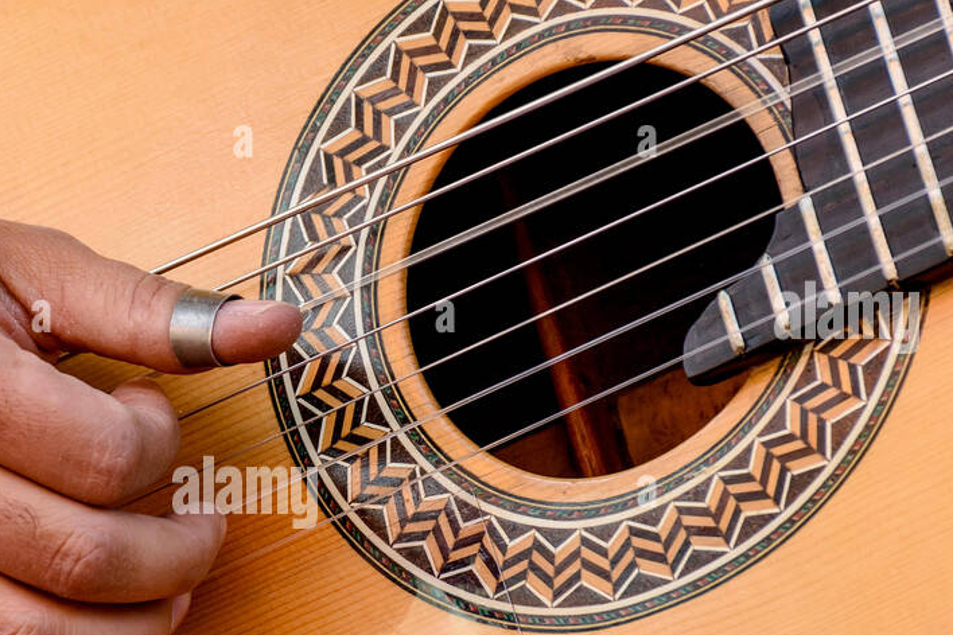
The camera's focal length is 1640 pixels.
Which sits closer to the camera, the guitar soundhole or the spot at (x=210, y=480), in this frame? The spot at (x=210, y=480)
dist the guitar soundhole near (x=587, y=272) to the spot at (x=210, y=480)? 11.5 cm
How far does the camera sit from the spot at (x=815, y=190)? 30.1 cm
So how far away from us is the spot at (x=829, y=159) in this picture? 30.2 cm
